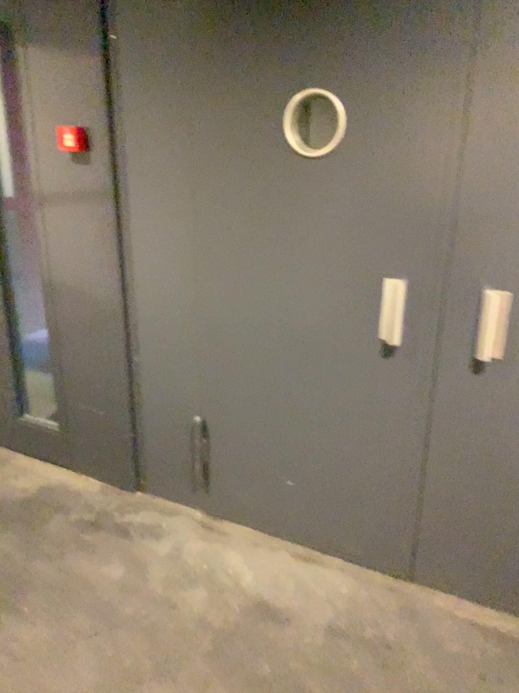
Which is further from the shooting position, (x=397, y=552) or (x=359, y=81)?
(x=397, y=552)

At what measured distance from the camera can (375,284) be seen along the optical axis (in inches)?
72.4

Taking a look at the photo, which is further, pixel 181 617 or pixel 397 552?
pixel 397 552

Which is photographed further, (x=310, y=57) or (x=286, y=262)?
(x=286, y=262)

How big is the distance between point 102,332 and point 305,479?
1021 mm

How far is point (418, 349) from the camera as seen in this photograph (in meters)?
1.84

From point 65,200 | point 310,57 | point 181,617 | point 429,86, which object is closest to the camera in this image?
point 429,86

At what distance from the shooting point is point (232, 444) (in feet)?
7.56

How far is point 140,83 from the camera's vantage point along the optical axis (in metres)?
2.02

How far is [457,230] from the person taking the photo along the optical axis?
168 cm

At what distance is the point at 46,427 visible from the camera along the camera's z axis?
2.83 meters

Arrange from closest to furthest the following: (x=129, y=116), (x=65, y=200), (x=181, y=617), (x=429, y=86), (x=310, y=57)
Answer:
(x=429, y=86) < (x=310, y=57) < (x=181, y=617) < (x=129, y=116) < (x=65, y=200)

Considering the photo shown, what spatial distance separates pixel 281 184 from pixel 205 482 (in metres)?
1.26

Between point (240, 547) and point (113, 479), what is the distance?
2.35 feet

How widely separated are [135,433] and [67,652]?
0.93 meters

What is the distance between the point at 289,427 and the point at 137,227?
95cm

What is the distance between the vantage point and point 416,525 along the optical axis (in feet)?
6.66

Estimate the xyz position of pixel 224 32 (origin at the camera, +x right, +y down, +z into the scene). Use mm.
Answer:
(-107, -960, 1822)

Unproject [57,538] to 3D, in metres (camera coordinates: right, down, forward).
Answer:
(-0.80, 0.79, 2.31)

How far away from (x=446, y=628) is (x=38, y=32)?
2517 mm

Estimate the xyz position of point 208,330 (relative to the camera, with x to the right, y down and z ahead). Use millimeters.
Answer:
(-190, -33, 2197)

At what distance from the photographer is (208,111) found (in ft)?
6.33

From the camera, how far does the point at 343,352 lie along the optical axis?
6.43 ft
